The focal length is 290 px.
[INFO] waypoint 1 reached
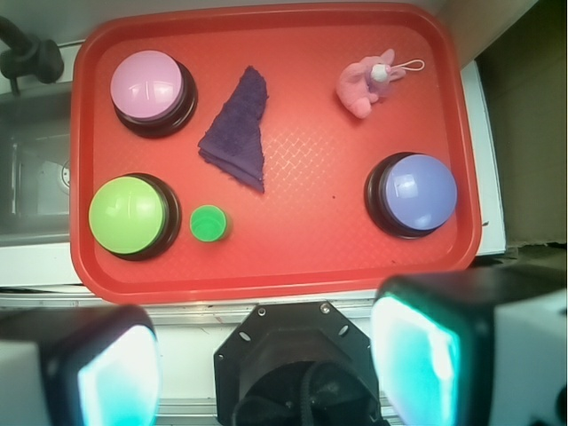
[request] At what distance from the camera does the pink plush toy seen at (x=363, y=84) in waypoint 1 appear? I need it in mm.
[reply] Somewhere near 281 millimeters.
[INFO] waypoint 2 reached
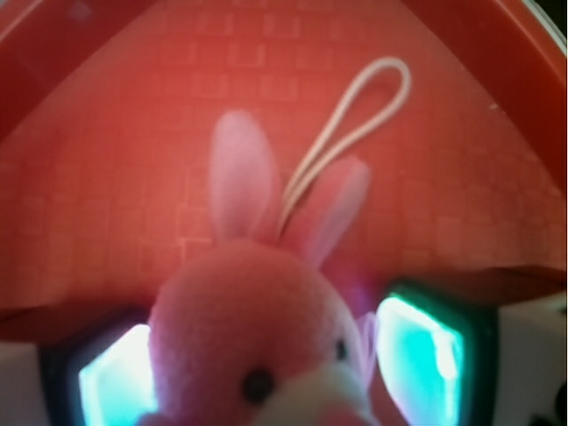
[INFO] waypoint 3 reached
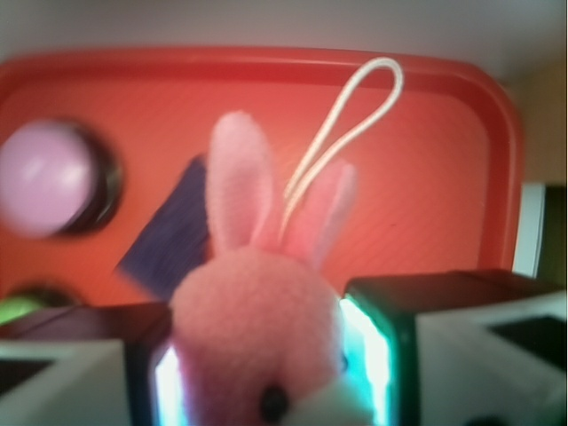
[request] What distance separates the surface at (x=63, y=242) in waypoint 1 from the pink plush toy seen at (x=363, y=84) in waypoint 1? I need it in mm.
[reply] ~341 millimeters
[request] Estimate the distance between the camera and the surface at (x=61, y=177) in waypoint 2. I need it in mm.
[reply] Roughly 75 millimeters.
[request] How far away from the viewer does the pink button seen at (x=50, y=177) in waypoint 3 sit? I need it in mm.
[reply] About 175 millimeters.
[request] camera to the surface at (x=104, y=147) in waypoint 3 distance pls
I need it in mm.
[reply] It's roughly 193 millimeters from the lens.
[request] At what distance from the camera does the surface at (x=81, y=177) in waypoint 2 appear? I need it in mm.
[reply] Around 76 millimeters.
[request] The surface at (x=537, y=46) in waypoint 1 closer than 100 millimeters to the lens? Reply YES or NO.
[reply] NO.
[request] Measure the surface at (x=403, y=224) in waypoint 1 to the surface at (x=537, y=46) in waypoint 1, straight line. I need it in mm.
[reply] Roughly 226 millimeters in a straight line.
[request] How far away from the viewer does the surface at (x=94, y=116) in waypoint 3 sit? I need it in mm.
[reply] It's 193 millimeters away.
